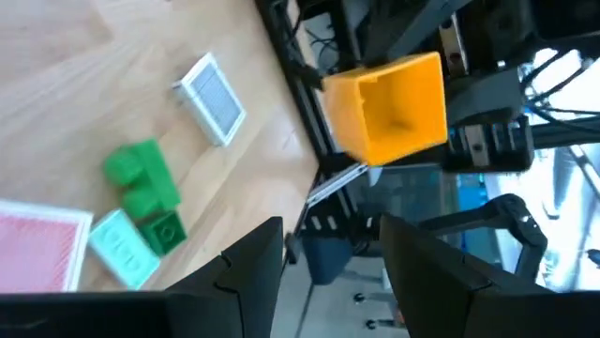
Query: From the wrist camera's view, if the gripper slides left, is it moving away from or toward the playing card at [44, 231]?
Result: toward
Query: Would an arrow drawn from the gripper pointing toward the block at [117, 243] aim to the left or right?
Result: left
